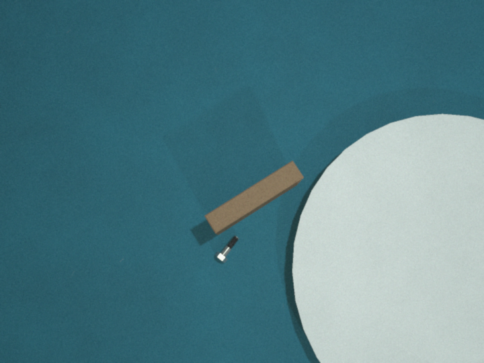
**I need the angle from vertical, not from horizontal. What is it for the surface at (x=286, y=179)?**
approximately 90°

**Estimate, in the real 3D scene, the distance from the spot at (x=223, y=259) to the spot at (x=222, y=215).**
approximately 4.9 centimetres

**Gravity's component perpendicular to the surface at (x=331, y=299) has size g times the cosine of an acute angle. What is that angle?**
approximately 12°

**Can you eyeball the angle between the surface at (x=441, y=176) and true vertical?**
approximately 73°

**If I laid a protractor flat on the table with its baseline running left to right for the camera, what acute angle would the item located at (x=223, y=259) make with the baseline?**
approximately 52°

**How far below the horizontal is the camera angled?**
approximately 81°

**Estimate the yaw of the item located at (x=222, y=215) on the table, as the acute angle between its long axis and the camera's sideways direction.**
approximately 32°

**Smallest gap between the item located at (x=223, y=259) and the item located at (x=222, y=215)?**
approximately 0.8 centimetres

